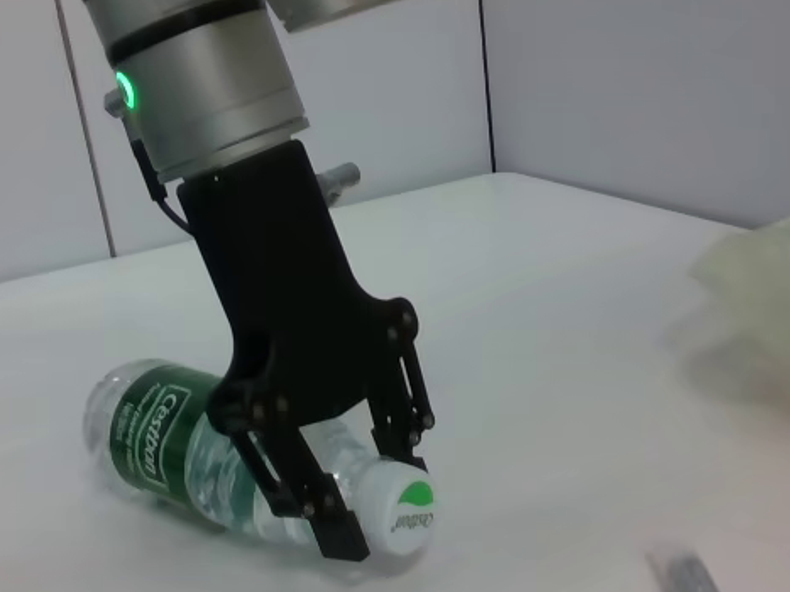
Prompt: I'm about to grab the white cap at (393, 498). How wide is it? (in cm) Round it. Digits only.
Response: 3

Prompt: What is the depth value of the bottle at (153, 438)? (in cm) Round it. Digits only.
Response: 42

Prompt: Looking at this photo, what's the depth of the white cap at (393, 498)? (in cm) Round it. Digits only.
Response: 36

